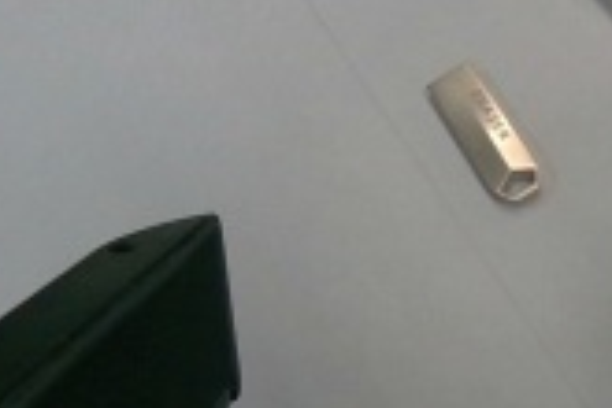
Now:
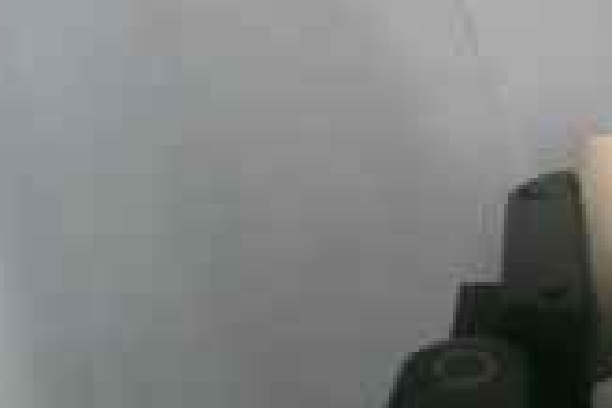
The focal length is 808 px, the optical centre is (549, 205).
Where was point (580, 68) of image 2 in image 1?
[395, 26]
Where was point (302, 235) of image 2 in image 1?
[245, 171]
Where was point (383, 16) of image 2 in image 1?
[270, 34]
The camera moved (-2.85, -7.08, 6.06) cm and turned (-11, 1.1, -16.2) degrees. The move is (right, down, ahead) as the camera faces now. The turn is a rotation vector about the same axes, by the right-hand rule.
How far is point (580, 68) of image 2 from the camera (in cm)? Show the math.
Same point in image 1: (395, 26)
Lens distortion: small
Without the rotation = (395, 26) rotated by (11, -1.1, 16.2) degrees = (451, -187)
Disparity in y = -187 - 68 = -255 px
Pixels from centre = -187 - 205 = -392 px
Depth = (focal length × move down - pixels from centre × move ahead) / disparity = (808 × (-7.08) - (-392) × 6.06) / (-255) = (-5720.64 - (-2375.52)) / (-255) = -3345.12 / (-255) = 13.1 cm
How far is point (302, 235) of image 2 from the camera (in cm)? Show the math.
Same point in image 1: (245, 171)
Lens distortion: small
Without the rotation = (245, 171) rotated by (11, -1.1, 16.2) degrees = (261, -77)
Disparity in y = -77 - 235 = -312 px
Pixels from centre = -77 - 205 = -282 px
Depth = (focal length × move down - pixels from centre × move ahead) / disparity = (808 × (-7.08) - (-282) × 6.06) / (-312) = (-5720.64 - (-1708.92)) / (-312) = -4011.72 / (-312) = 12.9 cm
